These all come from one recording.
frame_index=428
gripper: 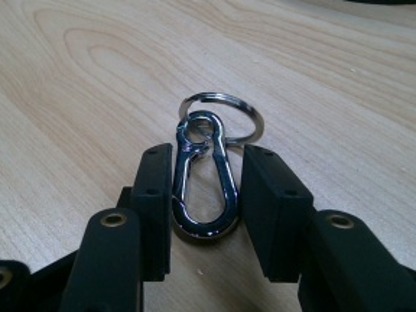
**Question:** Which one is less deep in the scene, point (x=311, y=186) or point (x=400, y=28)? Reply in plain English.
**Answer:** Should be point (x=311, y=186).

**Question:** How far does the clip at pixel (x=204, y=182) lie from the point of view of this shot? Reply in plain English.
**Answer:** Depth: 4.0 inches.

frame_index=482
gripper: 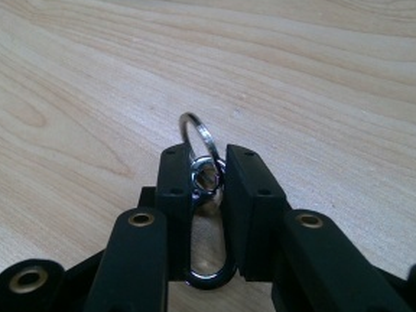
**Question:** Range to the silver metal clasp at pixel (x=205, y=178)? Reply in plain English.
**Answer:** Looks like 4.2 inches.

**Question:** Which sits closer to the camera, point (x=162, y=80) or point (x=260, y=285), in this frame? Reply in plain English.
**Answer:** The closer one is point (x=260, y=285).

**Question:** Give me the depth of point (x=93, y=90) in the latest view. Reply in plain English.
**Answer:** The depth is 5.7 inches.

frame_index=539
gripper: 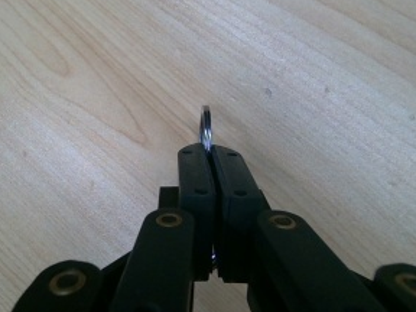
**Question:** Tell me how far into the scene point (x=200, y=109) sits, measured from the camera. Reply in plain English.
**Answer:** Approximately 5.1 inches.

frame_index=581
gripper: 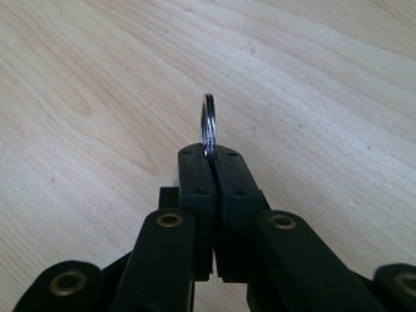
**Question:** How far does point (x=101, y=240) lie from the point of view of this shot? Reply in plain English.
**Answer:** I'd estimate 6.0 inches.

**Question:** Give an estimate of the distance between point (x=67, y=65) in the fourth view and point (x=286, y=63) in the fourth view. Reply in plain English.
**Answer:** Around 4.6 inches.

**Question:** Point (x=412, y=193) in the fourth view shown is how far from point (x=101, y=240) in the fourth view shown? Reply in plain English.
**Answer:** Roughly 5.9 inches in a straight line.

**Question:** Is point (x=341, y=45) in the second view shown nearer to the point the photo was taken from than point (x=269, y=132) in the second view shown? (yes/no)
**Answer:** No

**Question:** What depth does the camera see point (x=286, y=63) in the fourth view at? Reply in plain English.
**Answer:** It's 6.4 inches away.

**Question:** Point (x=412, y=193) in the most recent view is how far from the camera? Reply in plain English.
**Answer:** The camera is 5.9 inches from point (x=412, y=193) in the most recent view.

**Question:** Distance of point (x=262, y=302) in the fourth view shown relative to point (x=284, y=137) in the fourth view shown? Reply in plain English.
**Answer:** Just about 3.9 inches.

